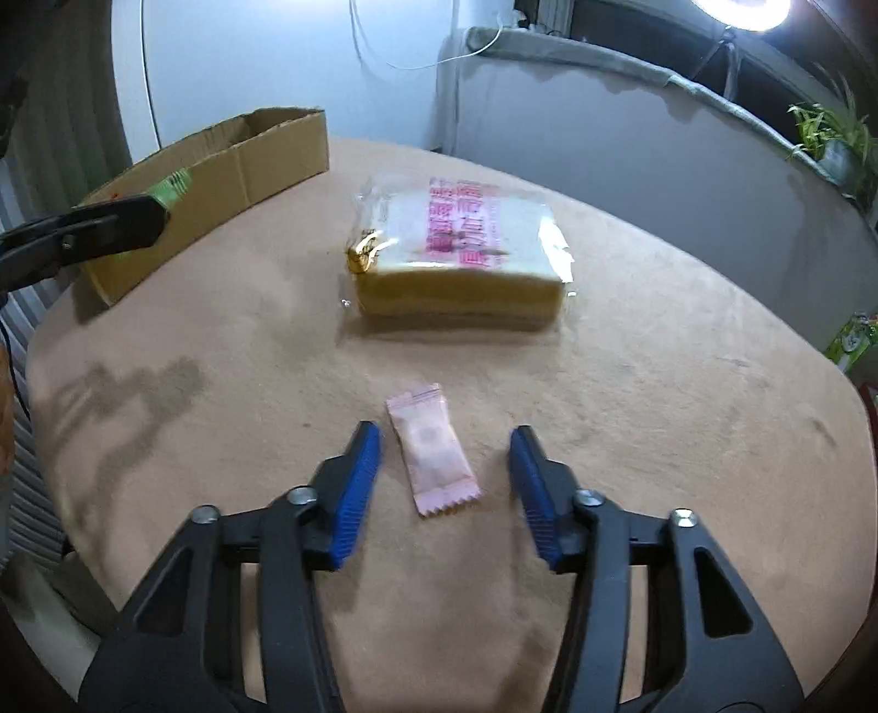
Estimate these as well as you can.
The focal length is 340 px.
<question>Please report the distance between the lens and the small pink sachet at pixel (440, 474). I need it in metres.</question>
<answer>0.115</answer>
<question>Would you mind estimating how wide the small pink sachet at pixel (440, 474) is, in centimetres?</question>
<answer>2.1</answer>
